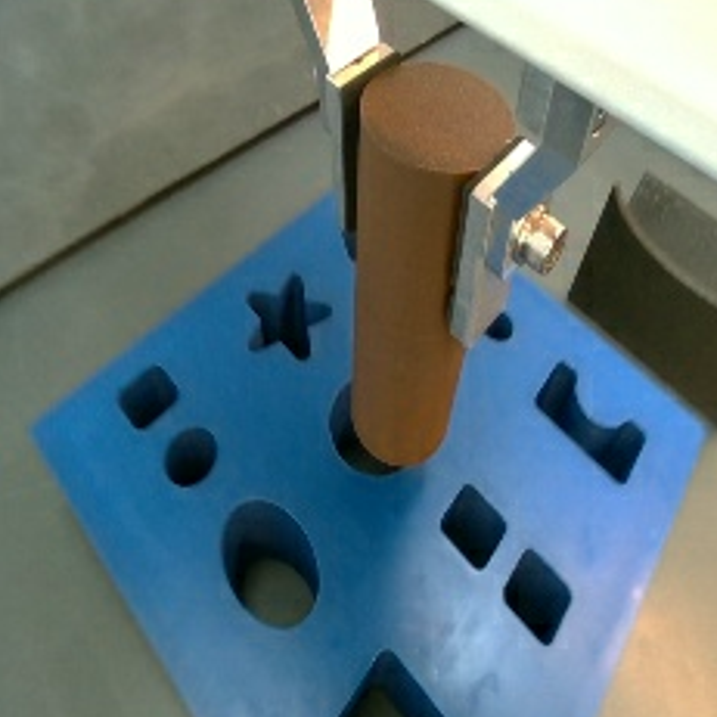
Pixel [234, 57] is 1.7 in above the table.
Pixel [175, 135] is 0.9 in above the table.
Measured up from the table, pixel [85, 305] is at 0.0 in.
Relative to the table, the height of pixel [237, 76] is 1.4 in.
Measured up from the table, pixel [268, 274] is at 2.0 in.
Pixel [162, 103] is 1.5 in above the table.
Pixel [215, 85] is 1.4 in above the table.
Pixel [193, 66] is 1.8 in above the table.
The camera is 9.5 in above the table.
